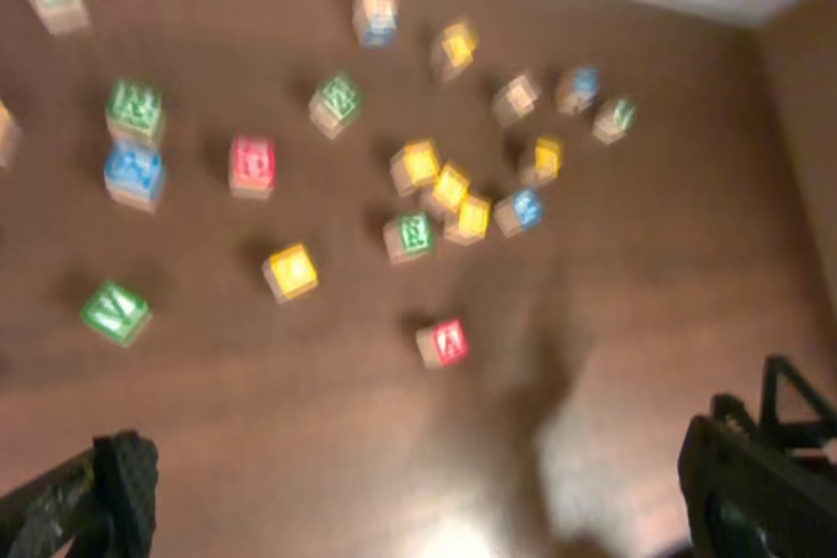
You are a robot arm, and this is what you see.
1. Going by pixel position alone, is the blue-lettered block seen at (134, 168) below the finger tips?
no
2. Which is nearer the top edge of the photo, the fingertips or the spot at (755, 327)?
the spot at (755, 327)
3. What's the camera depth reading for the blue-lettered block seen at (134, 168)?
about 14.5 inches
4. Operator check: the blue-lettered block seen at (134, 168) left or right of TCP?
left
